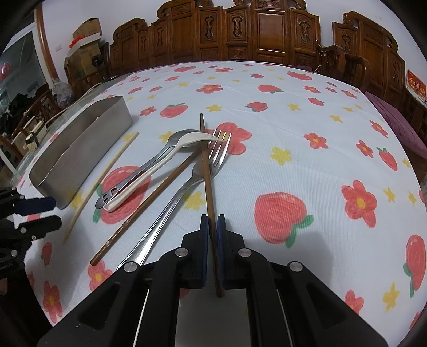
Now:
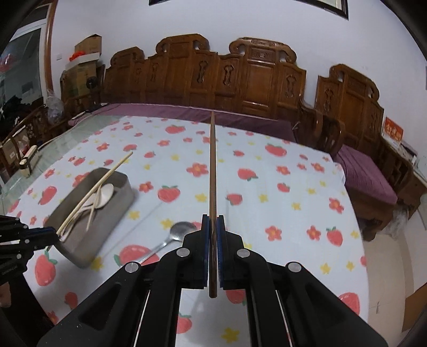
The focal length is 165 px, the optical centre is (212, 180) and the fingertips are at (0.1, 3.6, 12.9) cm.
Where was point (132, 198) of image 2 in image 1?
[130, 123]
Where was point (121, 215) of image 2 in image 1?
[114, 141]
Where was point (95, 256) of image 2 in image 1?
[77, 191]
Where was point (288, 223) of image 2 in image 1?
[331, 133]
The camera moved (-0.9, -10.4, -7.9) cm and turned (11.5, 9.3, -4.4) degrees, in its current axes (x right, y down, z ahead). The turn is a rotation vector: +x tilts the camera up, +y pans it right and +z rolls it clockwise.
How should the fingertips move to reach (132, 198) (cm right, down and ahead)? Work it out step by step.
In image 1: (130, 123)
Lens distortion: too large to triangulate
Depth by eye ≈ 31.8 cm
Right of the camera ≈ -17.0 cm
Down from the camera ≈ 3.8 cm
From the fingertips = (right, down, depth) − fingertips = (-17.0, 3.8, 31.8) − (0.1, 3.6, 12.9) = (-17.1, 0.2, 18.9) cm
Would the fingertips close on that exact spot? no
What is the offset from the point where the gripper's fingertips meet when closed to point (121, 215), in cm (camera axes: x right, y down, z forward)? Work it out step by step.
In image 1: (114, 141)
Lens distortion: too large to triangulate
Depth by eye ≈ 28.6 cm
Right of the camera ≈ -18.2 cm
Down from the camera ≈ 7.0 cm
From the fingertips = (right, down, depth) − fingertips = (-18.2, 7.0, 28.6) − (0.1, 3.6, 12.9) = (-18.3, 3.4, 15.7) cm
Would the fingertips close on that exact spot? no
